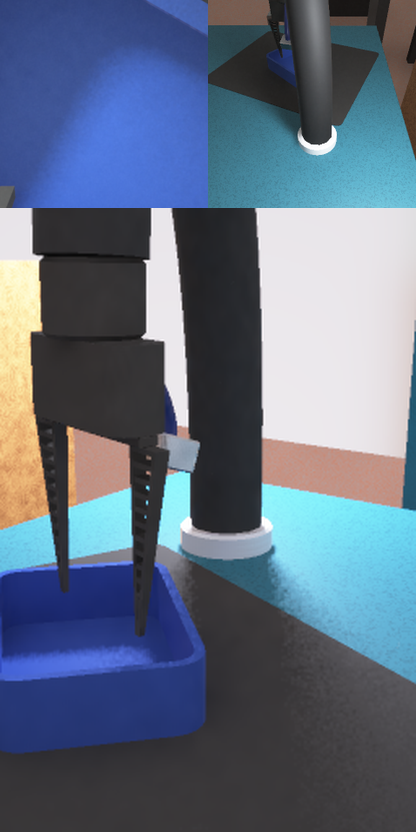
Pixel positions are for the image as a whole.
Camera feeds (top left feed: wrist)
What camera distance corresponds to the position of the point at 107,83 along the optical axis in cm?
13.1

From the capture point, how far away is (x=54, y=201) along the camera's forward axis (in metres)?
0.15

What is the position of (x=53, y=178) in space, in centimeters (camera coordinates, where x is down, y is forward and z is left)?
(3.4, 14.8, 2.3)

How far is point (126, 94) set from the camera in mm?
133

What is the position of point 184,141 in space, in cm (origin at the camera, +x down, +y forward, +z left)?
(1.6, 14.2, -3.6)

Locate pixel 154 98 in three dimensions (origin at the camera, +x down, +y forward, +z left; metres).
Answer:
(-0.003, 0.134, -0.021)

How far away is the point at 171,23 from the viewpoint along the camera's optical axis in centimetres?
12.2

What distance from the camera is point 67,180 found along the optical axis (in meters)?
0.15

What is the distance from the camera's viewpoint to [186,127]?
0.459ft

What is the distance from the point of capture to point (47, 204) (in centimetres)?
15.3

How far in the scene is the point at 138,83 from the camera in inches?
5.16

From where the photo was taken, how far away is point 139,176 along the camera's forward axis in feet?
0.49
